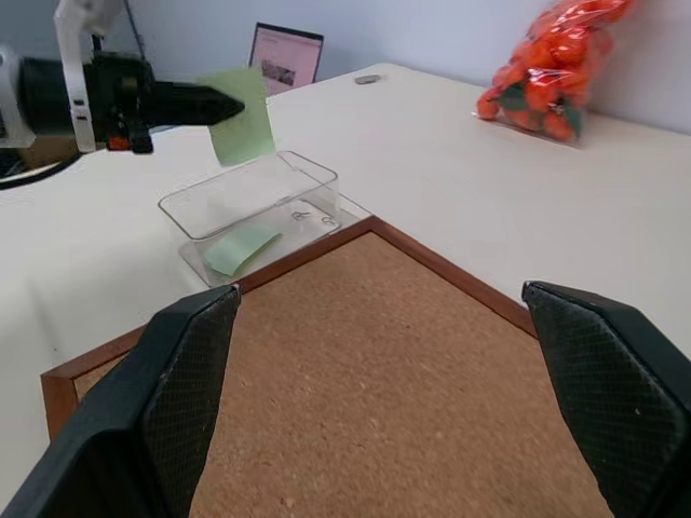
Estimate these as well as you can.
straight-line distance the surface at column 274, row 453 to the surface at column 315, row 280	14 centimetres
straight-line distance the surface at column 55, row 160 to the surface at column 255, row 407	26 centimetres
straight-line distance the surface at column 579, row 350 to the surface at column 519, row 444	17 centimetres
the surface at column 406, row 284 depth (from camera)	32 centimetres
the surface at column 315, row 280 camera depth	34 centimetres
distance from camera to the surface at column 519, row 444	22 centimetres
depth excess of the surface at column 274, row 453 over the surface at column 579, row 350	15 centimetres
